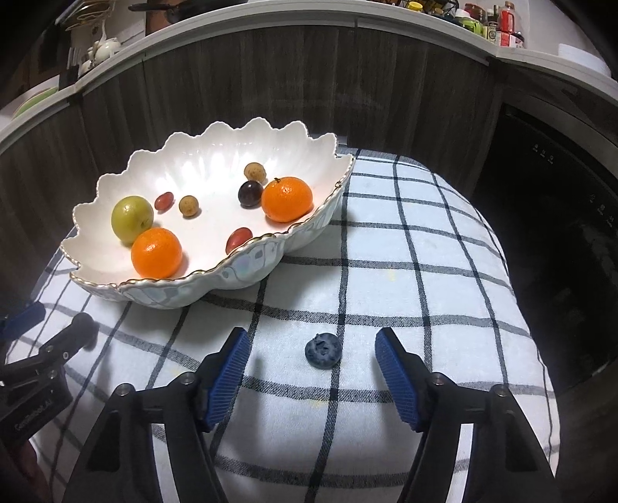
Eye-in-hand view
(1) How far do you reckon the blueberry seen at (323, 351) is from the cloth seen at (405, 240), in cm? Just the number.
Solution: 13.7
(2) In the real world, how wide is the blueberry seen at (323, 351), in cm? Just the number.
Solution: 2.4
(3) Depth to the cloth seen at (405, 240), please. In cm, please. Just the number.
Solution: 21.3
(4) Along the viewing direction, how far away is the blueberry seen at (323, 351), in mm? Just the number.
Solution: 132
